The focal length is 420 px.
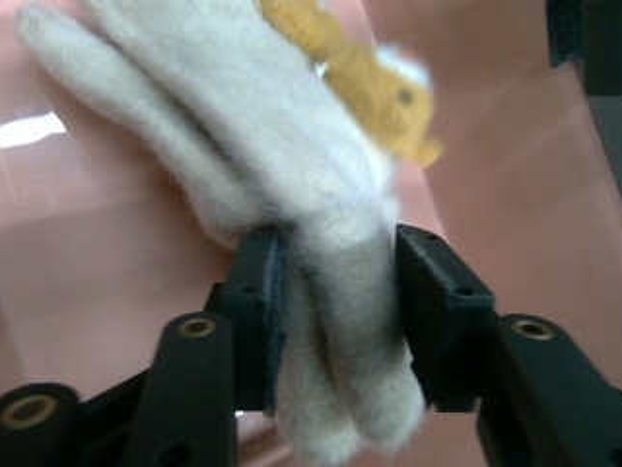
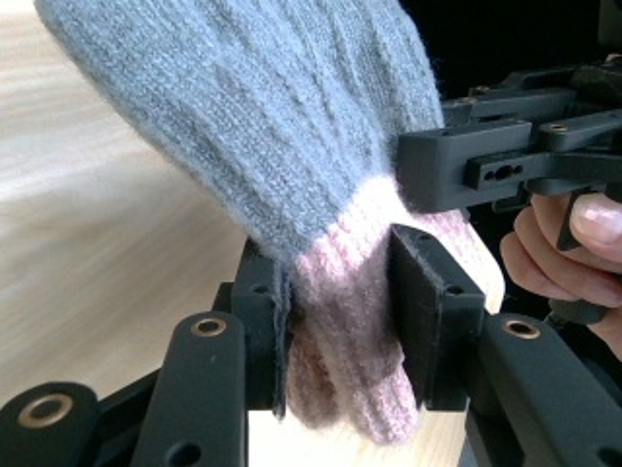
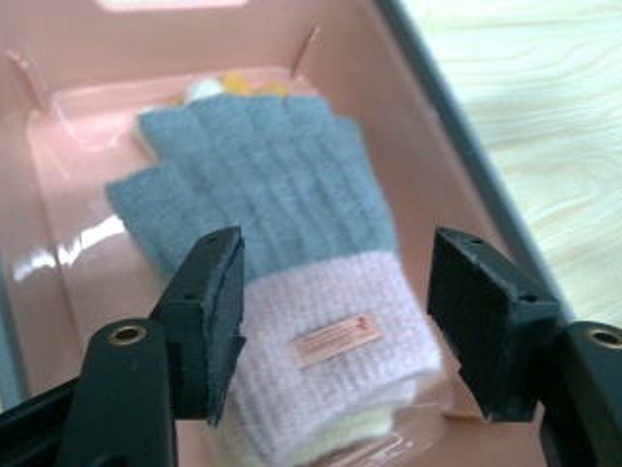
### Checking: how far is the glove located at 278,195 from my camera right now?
roughly 173 millimeters

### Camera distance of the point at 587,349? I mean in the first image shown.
roughly 159 millimeters

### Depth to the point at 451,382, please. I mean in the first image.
roughly 75 millimeters

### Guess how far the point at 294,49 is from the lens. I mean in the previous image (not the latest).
roughly 96 millimeters

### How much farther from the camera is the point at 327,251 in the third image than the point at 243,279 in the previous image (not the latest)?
80 millimeters

